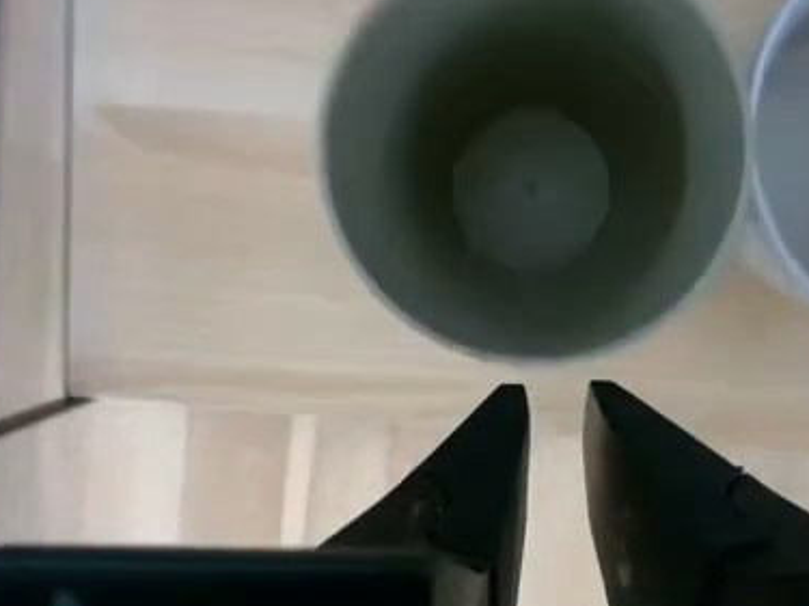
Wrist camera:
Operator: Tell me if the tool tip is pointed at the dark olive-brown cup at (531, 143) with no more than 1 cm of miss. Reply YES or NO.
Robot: NO
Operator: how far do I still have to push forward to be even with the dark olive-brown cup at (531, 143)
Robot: 14.6 cm along the approach axis.
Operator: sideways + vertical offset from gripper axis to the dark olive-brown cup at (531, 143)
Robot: Move the gripper 0.2 cm right and 2.2 cm up.
